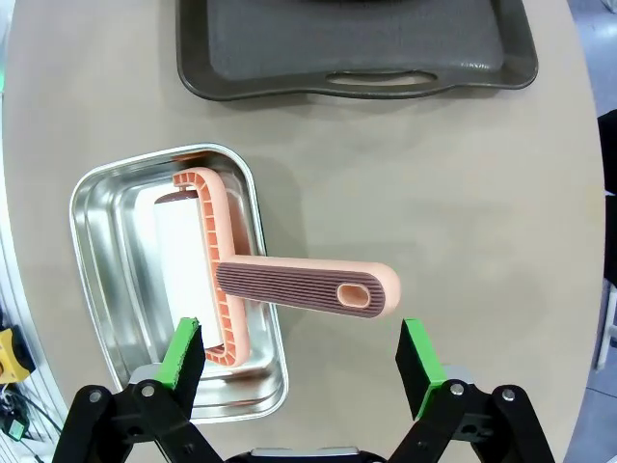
How wide does the hand have to open to take the ribbed roller handle at (308, 288)? -> approximately 0.024 m
the depth at the ribbed roller handle at (308, 288)? -> approximately 0.162 m
